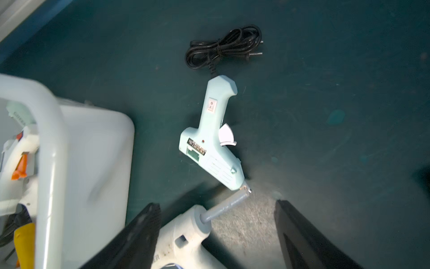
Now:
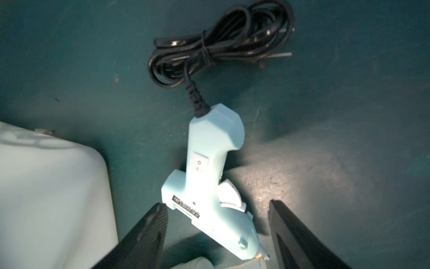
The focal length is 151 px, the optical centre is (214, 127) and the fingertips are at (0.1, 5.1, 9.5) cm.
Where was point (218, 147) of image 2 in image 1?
[224, 93]
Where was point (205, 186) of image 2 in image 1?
[212, 125]
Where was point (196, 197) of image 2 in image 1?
[205, 136]
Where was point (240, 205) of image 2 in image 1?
[233, 141]
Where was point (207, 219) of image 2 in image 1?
[210, 154]
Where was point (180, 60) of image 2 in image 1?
[203, 54]
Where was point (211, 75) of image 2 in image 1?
[219, 65]
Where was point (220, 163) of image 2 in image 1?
[223, 109]
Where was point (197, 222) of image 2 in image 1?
[203, 160]
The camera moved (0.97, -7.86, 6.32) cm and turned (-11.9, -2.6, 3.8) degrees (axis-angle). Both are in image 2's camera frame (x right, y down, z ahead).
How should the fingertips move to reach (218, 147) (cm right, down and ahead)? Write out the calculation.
In image 1: (224, 93)
Lens distortion: small
Corrected for the turn = (224, 93) rotated by (11.9, 2.6, -3.8) degrees = (228, 57)
Disparity in y = 57 − 147 = -90 px
Pixels from centre = 57 − 127 = -70 px
Depth = (focal length × move down − pixels from centre × move ahead) ÷ disparity = (151 × (-7.86) − (-70) × 6.32) ÷ (-90) = (-1186.86 − (-442.4)) ÷ (-90) = -744.46 ÷ (-90) = 8.3 cm
Right of the camera = (x − centre x) × depth ÷ focal length = (218 − 214) × 8.3 ÷ 151 = 0.2 cm
Down from the camera = (y − centre y) × depth ÷ focal length = (147 − 127) × 8.3 ÷ 151 = 1.1 cm
From the fingertips = (right, down, depth) − fingertips = (0.2, 1.1, 8.3) − (0.1, 5.1, 9.5) = (0.1, -4.0, -1.2) cm
Is that point where the fingertips would close? no
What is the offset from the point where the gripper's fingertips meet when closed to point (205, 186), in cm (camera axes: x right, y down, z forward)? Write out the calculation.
In image 1: (212, 125)
Lens distortion: small
Corrected for the turn = (212, 125) rotated by (11.9, 2.6, -3.8) degrees = (218, 93)
Disparity in y = 93 − 186 = -93 px
Pixels from centre = 93 − 127 = -34 px
Depth = (focal length × move down − pixels from centre × move ahead) ÷ disparity = (151 × (-7.86) − (-34) × 6.32) ÷ (-93) = (-1186.86 − (-214.88)) ÷ (-93) = -971.98 ÷ (-93) = 10.5 cm
Right of the camera ≈ -0.7 cm
Down from the camera ≈ 3.9 cm
From the fingertips = (right, down, depth) − fingertips = (-0.7, 3.9, 10.5) − (0.1, 5.1, 9.5) = (-0.8, -1.2, 1.0) cm
Is that point where the fingertips would close? maybe
